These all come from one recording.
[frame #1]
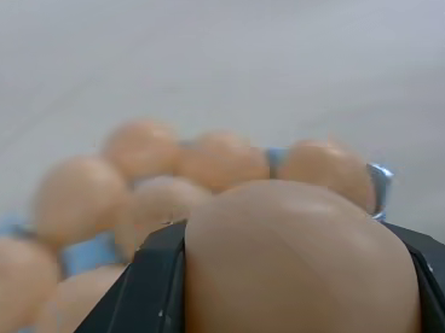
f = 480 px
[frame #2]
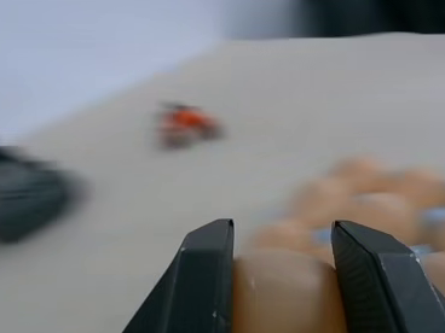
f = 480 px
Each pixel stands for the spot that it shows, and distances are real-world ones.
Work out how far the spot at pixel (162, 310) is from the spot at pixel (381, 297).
3.1 cm

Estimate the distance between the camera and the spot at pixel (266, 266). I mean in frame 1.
7.1 cm

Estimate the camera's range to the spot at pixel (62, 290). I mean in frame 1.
15.1 cm

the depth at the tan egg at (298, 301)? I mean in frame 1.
6.8 cm

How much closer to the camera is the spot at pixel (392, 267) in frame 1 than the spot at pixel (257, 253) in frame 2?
2.5 cm

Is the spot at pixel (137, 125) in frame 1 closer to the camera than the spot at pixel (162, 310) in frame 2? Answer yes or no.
No

